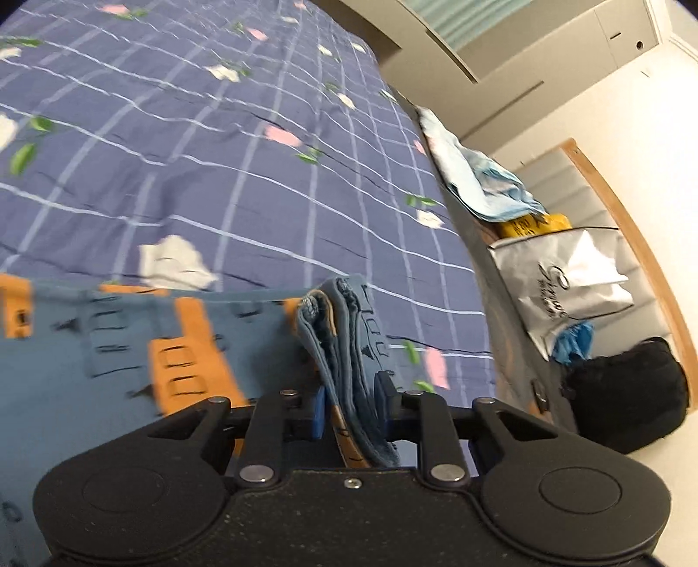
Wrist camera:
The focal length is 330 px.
Q1. Is the blue checked blanket located at (217, 152) farther from the camera than the pants located at (130, 362)? Yes or no?
A1. Yes.

Q2. Is the point at (207, 111) farther from the camera than the point at (248, 30)? Yes or no?
A2. No.

Q3. Is the point at (315, 492) farther from the camera than the point at (327, 70)? Yes or no?
A3. No.

Q4. Is the point at (549, 400) farther from the camera than the point at (563, 97)? Yes or no?
A4. No.

Q5. Say whether the point at (541, 328) is located less than 100 centimetres from the camera that shot this. Yes or no?
A5. Yes.

Q6. What's the spatial distance between the pants located at (130, 362) and the point at (327, 70)? Give it in centimeters. Tell me briefly.
A6. Looks like 63.1 centimetres.

